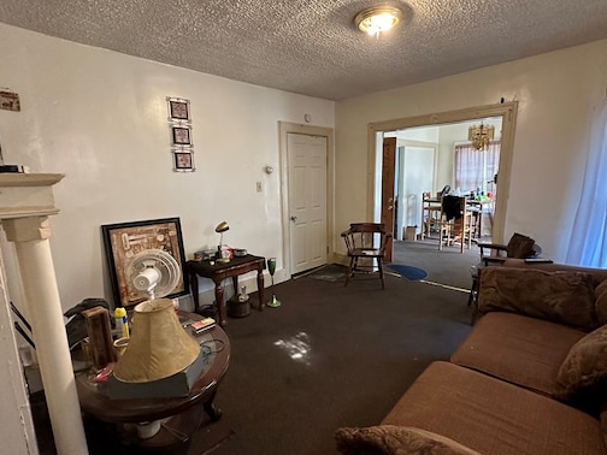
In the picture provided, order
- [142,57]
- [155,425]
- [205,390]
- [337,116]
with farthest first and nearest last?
[337,116]
[142,57]
[155,425]
[205,390]

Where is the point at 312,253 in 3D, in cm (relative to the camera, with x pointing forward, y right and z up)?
(471, 16, -39)

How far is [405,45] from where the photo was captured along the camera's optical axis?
2.60m

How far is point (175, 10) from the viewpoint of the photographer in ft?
6.87

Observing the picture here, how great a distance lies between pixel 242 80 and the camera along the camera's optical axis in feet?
11.6

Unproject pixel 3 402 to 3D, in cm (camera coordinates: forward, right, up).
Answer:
(112, -99, -58)

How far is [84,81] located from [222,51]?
3.59 ft

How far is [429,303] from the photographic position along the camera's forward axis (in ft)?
11.1

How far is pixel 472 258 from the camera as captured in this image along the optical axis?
5.11 m

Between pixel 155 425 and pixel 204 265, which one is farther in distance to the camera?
pixel 204 265

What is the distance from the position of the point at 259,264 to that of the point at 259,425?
5.47 ft

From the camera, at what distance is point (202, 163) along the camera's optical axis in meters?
3.36

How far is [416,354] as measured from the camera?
2440mm

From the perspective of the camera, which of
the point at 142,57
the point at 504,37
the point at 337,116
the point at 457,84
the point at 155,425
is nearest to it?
the point at 155,425

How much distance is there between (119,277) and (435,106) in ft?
12.2

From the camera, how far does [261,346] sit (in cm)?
269

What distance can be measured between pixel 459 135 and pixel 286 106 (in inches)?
200

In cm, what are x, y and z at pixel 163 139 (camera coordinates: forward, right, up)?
(307, -130, 83)

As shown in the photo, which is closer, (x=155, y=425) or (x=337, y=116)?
(x=155, y=425)

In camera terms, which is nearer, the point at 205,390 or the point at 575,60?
the point at 205,390

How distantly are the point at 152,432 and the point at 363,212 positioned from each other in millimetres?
3566

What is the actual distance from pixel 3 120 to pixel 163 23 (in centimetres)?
128

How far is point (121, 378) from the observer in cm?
136
